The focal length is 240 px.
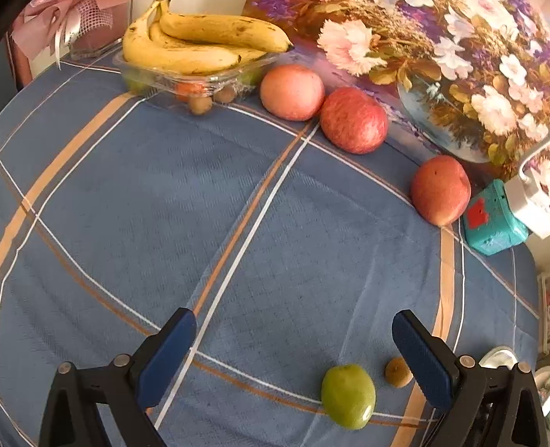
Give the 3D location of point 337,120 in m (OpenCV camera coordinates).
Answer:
(0.064, -0.109, 0.224)

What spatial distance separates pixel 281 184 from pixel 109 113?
8.89 inches

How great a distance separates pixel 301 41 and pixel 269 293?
28.8 cm

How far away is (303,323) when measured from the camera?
0.160 m

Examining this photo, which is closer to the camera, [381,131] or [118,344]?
[118,344]

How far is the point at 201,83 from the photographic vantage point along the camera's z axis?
0.181 meters

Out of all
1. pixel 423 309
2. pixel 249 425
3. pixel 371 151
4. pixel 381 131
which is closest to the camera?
pixel 249 425

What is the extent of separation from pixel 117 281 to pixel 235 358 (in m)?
0.102

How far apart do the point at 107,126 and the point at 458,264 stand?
1.433ft

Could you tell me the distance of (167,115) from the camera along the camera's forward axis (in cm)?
22.0

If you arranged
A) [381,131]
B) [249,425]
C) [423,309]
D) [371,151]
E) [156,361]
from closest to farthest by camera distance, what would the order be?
[156,361]
[249,425]
[423,309]
[381,131]
[371,151]

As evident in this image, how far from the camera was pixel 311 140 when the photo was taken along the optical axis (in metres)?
0.243

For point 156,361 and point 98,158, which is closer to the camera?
point 156,361

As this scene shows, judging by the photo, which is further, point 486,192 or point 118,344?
point 486,192

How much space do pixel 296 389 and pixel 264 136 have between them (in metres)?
0.227

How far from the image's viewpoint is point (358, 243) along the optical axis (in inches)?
7.76

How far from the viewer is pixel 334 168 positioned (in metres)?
0.231

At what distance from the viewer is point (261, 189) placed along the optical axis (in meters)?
0.201

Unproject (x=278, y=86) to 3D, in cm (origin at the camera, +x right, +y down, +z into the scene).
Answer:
(0.1, -14.4, 21.9)

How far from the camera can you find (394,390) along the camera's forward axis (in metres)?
0.145

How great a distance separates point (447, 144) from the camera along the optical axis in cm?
24.3

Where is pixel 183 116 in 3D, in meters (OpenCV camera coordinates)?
(-0.099, -0.115, 0.223)

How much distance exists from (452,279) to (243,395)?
0.239 metres
